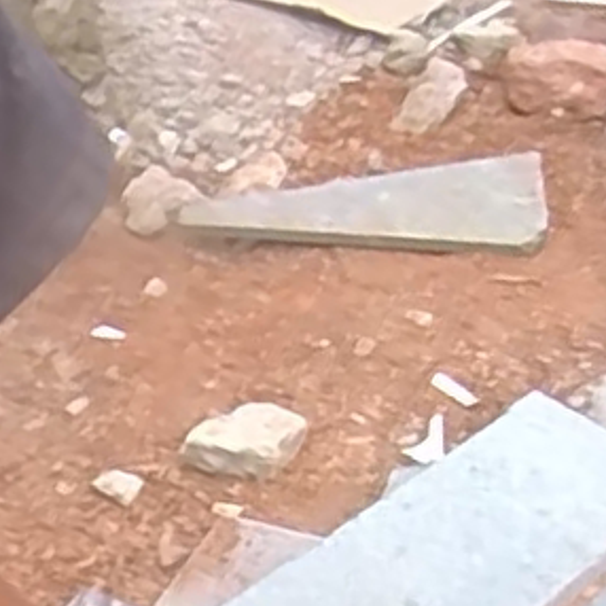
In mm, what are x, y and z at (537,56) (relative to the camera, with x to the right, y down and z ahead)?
(219, -230, 1128)

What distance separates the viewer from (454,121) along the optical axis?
1.119 m

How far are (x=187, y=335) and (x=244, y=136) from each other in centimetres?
28.0

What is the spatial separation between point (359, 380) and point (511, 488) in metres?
0.213

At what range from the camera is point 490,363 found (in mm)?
872

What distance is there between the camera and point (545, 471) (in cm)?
67.8

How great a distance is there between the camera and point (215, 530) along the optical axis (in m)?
0.741

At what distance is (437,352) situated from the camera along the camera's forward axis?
0.886 m

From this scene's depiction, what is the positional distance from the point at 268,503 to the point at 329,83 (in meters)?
0.533

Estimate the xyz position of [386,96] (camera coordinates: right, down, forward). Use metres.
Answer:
(0.079, -0.193, 1.145)

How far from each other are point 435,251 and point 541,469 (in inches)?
13.05

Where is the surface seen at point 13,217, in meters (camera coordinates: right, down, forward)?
(-0.083, -0.025, 0.362)

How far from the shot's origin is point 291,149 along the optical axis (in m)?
1.094

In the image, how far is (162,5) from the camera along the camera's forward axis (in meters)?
1.340

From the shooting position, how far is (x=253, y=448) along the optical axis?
2.565 feet

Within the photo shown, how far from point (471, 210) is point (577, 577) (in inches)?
17.78

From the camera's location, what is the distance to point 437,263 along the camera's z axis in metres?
0.971

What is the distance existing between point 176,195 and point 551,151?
0.334 meters
